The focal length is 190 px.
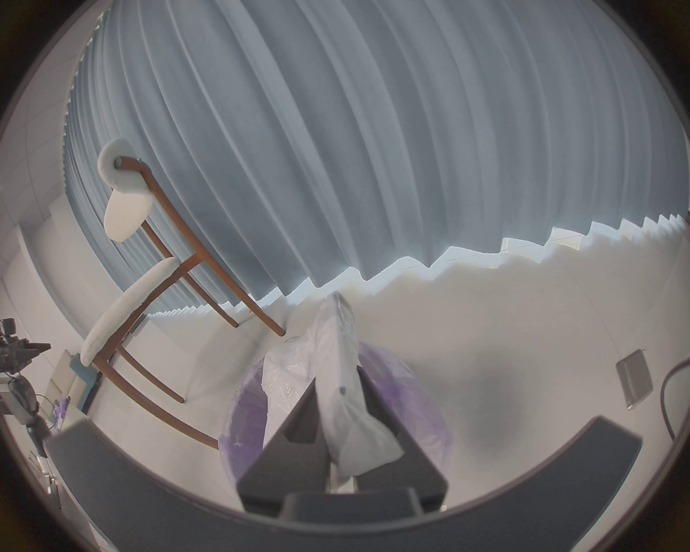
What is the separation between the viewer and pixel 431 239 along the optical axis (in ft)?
1.703

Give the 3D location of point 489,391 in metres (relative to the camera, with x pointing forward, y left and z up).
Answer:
(0.267, -0.285, -0.226)

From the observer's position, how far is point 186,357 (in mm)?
783

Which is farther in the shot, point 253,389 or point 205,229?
point 205,229

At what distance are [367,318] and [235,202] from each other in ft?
1.975

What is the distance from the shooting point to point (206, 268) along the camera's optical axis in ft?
2.724

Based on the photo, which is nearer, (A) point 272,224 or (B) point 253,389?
(B) point 253,389

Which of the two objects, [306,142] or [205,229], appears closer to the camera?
[306,142]

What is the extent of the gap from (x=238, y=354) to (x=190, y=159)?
31.80 inches

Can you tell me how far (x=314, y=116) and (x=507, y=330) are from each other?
695mm

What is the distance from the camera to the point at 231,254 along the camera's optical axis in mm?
750

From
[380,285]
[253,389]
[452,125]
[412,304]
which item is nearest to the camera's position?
[253,389]

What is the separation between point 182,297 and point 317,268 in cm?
131.3

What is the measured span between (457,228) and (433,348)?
380 mm

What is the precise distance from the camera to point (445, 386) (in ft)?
1.049

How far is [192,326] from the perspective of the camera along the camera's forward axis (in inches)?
40.80

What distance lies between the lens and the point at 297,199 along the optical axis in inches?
22.23

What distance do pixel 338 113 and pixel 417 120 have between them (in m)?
0.201

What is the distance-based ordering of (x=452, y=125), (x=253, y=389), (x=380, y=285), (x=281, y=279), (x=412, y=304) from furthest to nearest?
(x=281, y=279) > (x=380, y=285) > (x=412, y=304) > (x=452, y=125) > (x=253, y=389)

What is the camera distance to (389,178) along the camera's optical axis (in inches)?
19.16

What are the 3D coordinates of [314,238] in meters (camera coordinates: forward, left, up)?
(0.638, 0.102, 0.131)

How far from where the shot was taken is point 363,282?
27.60 inches

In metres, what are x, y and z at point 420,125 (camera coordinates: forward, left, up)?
(0.364, -0.190, 0.373)
